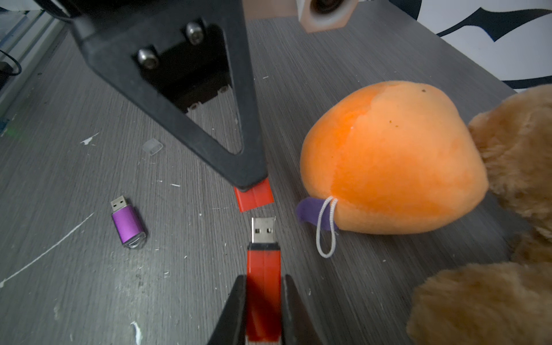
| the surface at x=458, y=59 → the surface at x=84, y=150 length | 23.5 inches. |
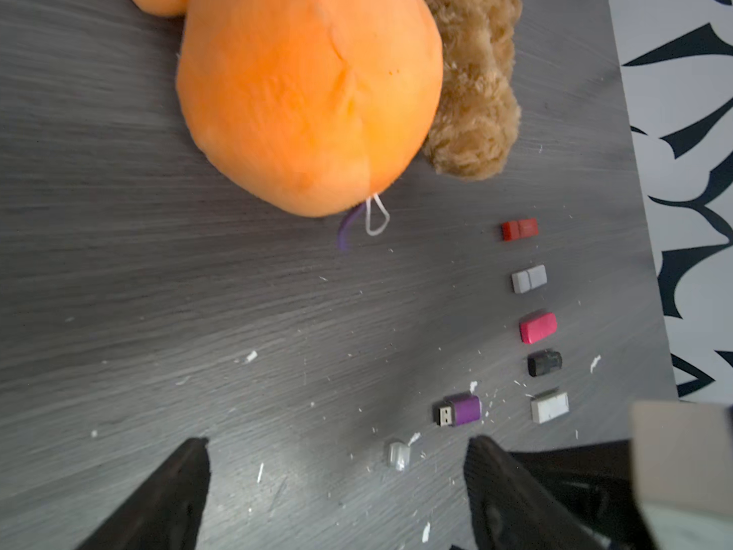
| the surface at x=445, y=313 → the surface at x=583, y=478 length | 5.2 inches. |
